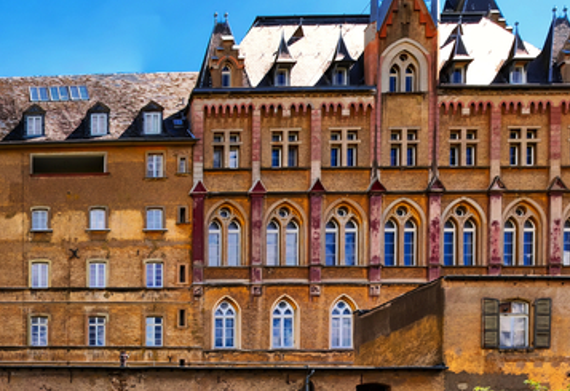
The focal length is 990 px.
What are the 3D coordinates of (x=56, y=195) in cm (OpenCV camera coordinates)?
(-1081, -1, 4663)

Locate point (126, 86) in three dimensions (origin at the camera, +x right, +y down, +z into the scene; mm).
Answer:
(-8252, -5633, 51960)

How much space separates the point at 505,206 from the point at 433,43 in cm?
856

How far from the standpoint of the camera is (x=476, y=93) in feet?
158

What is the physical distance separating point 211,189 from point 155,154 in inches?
128

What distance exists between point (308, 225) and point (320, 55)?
9.32 metres

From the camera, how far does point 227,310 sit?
46019mm

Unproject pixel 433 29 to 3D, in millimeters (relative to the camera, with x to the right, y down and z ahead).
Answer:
(7087, -7923, 49034)

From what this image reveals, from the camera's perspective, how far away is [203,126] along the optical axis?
47911 millimetres

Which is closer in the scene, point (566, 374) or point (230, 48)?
point (566, 374)

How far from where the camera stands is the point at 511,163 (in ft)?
158

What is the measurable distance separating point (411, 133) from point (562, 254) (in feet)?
29.6

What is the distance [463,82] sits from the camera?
4902cm

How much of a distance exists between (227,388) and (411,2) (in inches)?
1071

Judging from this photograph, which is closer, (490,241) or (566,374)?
(566,374)

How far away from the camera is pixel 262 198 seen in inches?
1848

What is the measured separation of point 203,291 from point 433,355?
20169mm

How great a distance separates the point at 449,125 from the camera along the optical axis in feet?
159

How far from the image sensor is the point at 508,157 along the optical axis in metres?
48.2

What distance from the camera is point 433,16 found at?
4956 cm
